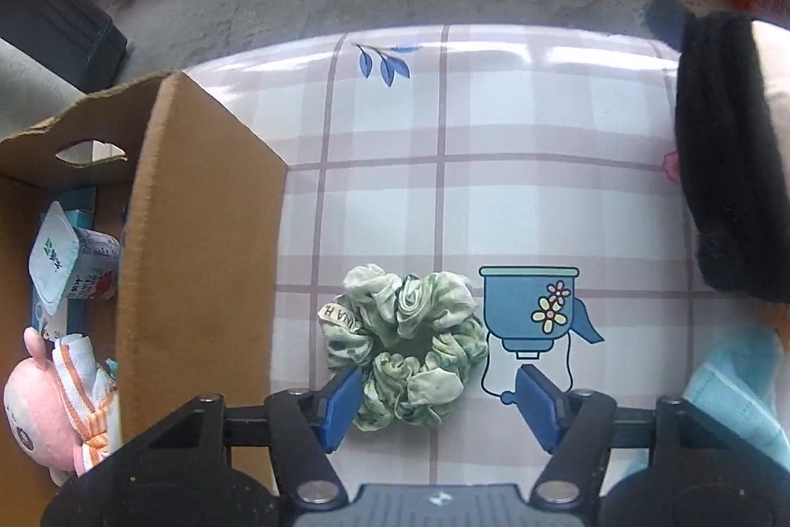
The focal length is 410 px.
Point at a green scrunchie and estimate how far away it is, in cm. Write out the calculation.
Location: (385, 323)
Edges: (327, 350), (485, 340)
Size in pixels = √((485 − 327)² + (350 − 340)²) = 158 px
Real size ≈ 8.2 cm
Distance from the camera = focal length × real size / size in pixels = 410 × 8.2 / 158 = 21.3 cm
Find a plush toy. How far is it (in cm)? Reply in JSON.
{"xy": [772, 121], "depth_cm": 11.4}
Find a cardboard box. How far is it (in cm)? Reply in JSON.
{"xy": [185, 325], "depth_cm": 15.2}
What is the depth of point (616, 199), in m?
0.217
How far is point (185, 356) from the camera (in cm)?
15.1
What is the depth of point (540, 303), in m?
0.219
